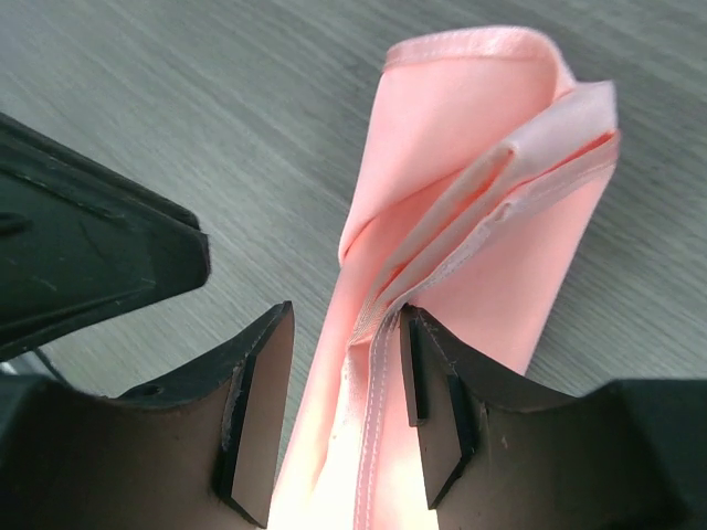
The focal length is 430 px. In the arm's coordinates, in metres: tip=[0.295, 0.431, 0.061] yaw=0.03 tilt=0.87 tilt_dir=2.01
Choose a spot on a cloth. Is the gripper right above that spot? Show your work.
Cloth: at (502, 240)
Spot straight below the gripper: (390, 297)
Gap right in the picture ≈ 0.048 m
Gap up in the picture ≈ 0.027 m
Picture right, in the arm's axes = (cos(yaw), sin(yaw)) = (cos(0.03), sin(0.03)) = (1.000, 0.030)
Picture up, in the arm's axes = (-sin(yaw), cos(yaw)) = (-0.030, 1.000)
Move = gap right × picture right + gap up × picture up = 0.048 × (1.000, 0.030) + 0.027 × (-0.030, 1.000) = (0.047, 0.028) m
Goal = tip + move = (0.295, 0.431) + (0.047, 0.028) = (0.342, 0.459) m
Distance to move = √(0.047² + 0.028²) = 0.055 m
Lined up (within 0.02 m)? 0.055 ≥ 0.02, so no
